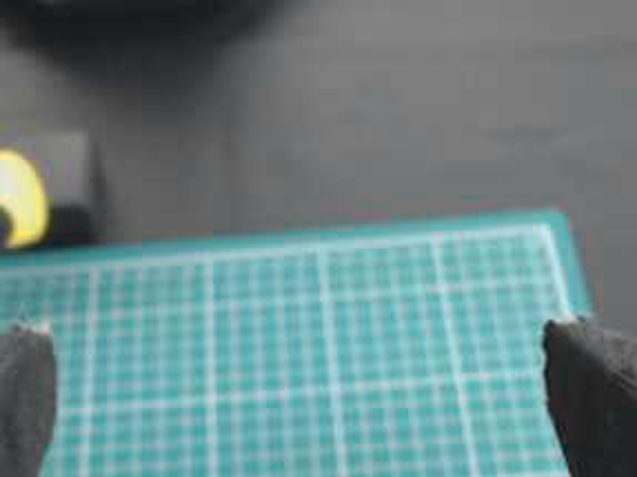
Of pixel (540, 38) and pixel (114, 347), the one with the larger depth is pixel (540, 38).
Pixel (540, 176) appears at a camera distance of 650 millimeters.
In the real scene, pixel (114, 347) and pixel (540, 176) are separated by 211 millimeters, point to point.
Pixel (61, 364) lies at roughly 576 millimeters from the camera.
The photo places pixel (447, 38) at a depth of 724 millimeters.
Measured point to point, pixel (205, 398) and pixel (271, 158) are 146 millimeters apart.
